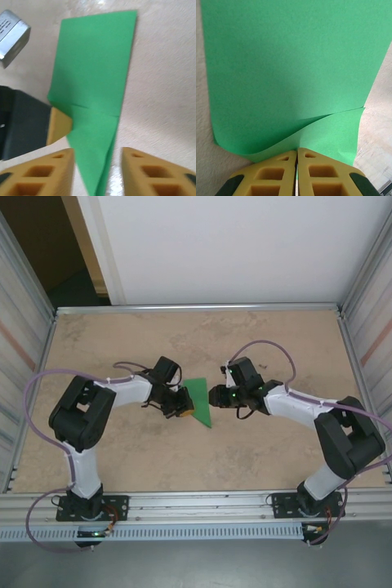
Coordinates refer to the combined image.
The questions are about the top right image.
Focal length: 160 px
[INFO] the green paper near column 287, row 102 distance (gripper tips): 4 centimeters
